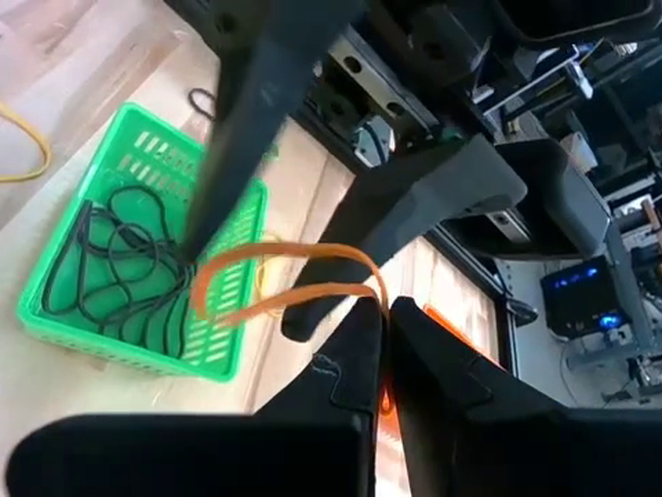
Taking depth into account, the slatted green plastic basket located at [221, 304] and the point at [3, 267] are 12 centimeters apart.
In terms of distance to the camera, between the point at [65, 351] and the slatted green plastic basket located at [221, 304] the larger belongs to the slatted green plastic basket located at [221, 304].
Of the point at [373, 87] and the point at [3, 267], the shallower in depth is the point at [373, 87].
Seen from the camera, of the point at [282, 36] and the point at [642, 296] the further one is the point at [642, 296].
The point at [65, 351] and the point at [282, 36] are 23 centimeters apart.
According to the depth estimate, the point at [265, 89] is 11 centimeters from the camera.
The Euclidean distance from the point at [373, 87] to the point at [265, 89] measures 5 centimeters.
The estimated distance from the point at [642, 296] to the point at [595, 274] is 37 centimeters.
